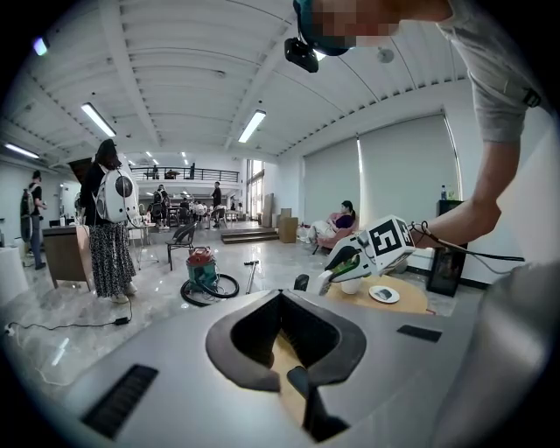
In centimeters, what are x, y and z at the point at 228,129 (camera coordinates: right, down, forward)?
(-121.2, -234.3, 270.3)

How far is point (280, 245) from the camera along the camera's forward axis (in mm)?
3429

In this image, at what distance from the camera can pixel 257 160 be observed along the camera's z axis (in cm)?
410.4

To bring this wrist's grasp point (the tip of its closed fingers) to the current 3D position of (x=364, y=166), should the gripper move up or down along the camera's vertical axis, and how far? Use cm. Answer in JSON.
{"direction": "up", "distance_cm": 124.7}

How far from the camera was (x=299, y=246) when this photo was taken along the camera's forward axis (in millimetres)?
3354

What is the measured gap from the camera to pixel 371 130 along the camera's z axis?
78.36 inches

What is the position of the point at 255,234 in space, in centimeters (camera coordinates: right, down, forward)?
(-72.2, 29.2, 402.8)

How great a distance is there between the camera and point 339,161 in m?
2.736

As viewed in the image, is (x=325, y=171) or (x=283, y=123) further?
(x=325, y=171)

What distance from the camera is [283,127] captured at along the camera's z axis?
2722 millimetres

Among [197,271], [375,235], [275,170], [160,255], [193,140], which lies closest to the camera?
[375,235]

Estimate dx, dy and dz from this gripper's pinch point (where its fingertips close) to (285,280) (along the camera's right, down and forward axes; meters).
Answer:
(0.086, 0.658, 1.521)

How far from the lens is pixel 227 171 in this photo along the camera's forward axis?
5049mm

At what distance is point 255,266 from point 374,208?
2.421 m

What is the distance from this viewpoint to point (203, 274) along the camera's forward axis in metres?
1.210

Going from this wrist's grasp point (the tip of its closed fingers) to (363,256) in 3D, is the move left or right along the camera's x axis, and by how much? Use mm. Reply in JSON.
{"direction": "right", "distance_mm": 172}

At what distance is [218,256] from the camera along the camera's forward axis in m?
2.375

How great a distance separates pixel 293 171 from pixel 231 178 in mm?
2727

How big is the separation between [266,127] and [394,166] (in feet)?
9.313

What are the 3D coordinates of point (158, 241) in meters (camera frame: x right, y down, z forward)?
(-3.224, 0.444, 2.829)

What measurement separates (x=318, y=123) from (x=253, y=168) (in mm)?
3325

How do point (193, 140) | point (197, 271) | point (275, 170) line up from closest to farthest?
point (197, 271) < point (193, 140) < point (275, 170)

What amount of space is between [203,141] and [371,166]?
4213 mm

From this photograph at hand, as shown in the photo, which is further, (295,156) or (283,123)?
(295,156)

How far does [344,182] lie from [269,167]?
325.1cm

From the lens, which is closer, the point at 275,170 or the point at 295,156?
the point at 295,156

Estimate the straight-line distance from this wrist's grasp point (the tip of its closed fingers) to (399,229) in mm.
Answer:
208
